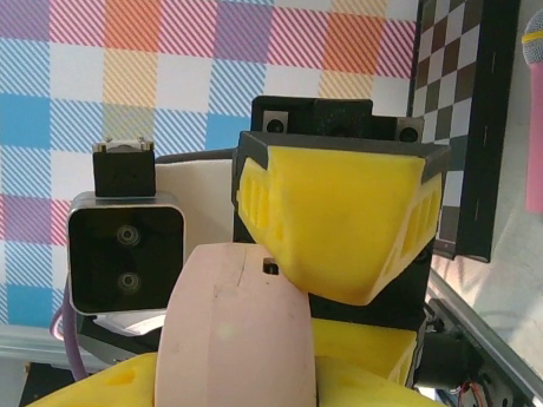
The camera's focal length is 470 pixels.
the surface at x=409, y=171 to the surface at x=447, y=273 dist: 57 centimetres
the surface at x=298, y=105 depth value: 16 centimetres
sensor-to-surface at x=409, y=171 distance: 10 centimetres
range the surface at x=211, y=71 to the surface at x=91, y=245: 63 centimetres
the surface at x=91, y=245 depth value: 16 centimetres
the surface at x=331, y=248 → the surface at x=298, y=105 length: 9 centimetres
